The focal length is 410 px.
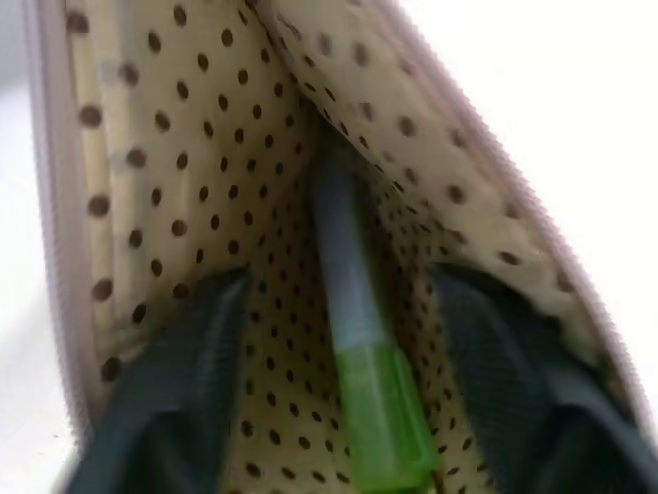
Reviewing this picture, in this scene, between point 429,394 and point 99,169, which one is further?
point 429,394

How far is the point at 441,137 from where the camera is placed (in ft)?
0.21

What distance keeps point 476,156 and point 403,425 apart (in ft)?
0.24

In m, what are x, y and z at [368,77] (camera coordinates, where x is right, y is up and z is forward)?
(0.008, 0.030, 0.071)

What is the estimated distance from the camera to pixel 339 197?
0.13m

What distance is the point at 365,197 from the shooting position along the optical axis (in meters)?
0.13

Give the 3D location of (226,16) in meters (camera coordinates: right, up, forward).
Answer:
(-0.020, 0.049, 0.085)

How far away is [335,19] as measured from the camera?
2.66 inches

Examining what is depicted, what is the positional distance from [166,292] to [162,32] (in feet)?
0.15

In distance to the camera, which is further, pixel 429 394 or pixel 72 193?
pixel 429 394

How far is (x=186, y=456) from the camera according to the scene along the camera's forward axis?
0.06m

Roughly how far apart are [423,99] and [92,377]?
7.0 cm

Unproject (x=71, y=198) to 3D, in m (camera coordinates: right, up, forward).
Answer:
(-0.039, 0.008, 0.061)

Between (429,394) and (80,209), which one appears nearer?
(80,209)

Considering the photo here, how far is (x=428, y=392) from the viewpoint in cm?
11.9

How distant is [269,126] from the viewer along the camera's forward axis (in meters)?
0.11

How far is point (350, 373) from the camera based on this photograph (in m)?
0.11

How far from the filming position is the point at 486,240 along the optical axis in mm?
72

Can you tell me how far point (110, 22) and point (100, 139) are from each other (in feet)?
0.06

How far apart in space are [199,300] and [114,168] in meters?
0.03
